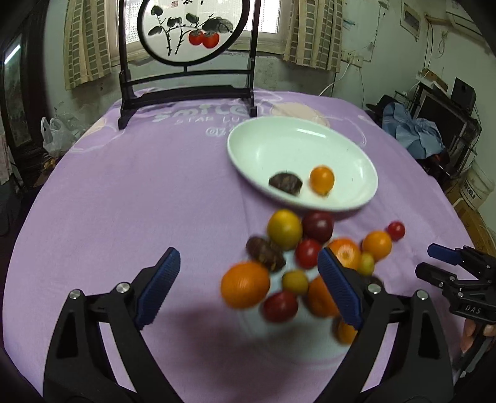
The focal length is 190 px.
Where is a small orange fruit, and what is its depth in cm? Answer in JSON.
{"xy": [322, 180], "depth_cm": 24.6}
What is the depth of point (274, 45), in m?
0.808
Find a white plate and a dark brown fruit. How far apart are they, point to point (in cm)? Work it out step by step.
White plate: at (279, 146), depth ~ 33.4 cm
Dark brown fruit: at (285, 183), depth ~ 22.7 cm
Offset in the image plane ~ 7.7 cm
Depth offset = 33.4 - 22.7 = 10.7 cm
Distance = sqrt(offset in the image plane**2 + depth offset**2) = sqrt(7.7**2 + 10.7**2) = 13.2 cm
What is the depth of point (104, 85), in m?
0.749
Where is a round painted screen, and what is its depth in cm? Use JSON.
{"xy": [189, 46], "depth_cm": 33.7}
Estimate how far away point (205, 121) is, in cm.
37.7
